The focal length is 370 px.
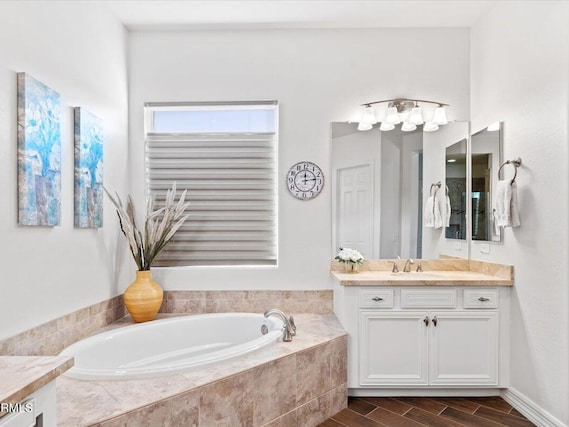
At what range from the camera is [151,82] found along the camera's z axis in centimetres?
321

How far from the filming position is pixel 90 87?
2566mm

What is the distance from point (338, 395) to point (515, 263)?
1517mm

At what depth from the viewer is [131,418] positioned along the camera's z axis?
152 centimetres

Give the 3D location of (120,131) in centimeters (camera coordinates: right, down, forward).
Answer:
(-134, -67, 303)

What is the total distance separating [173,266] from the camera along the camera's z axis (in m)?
3.21

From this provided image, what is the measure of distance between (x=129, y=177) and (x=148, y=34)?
1241mm

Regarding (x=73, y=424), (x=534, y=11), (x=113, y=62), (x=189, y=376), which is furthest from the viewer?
(x=113, y=62)

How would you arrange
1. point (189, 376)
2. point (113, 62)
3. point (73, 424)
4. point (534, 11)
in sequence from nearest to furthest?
point (73, 424), point (189, 376), point (534, 11), point (113, 62)

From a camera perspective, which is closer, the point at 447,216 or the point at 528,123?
the point at 528,123

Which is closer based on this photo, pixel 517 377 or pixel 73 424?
pixel 73 424

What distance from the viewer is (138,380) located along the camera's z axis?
1.79 meters

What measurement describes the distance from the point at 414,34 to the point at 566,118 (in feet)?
5.11

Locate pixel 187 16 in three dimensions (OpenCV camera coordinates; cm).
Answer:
(-78, -158, 298)

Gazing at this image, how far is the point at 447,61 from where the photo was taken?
323 centimetres

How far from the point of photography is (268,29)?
10.5ft

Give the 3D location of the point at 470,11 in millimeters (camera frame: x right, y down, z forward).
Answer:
(1470, -1598, 2968)

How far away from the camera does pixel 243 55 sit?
3209mm

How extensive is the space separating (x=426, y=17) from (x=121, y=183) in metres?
2.83

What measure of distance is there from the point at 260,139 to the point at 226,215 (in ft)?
2.38

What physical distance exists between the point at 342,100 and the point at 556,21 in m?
1.50

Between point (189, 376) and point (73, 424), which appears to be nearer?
point (73, 424)

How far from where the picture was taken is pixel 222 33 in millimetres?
3207
